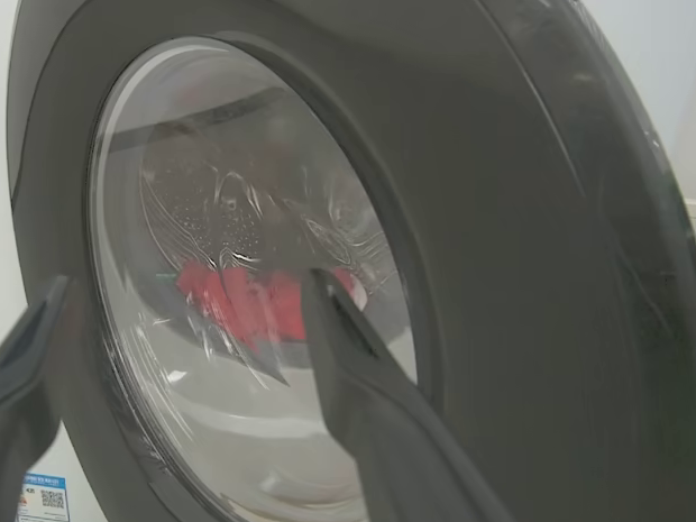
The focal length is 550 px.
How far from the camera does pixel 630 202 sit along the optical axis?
121 mm

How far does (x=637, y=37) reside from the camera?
1.473ft

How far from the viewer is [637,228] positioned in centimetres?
12.1

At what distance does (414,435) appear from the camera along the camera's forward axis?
0.073m

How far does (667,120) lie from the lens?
0.477 meters

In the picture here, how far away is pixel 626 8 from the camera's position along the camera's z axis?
0.440 metres

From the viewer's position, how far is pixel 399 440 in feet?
0.240
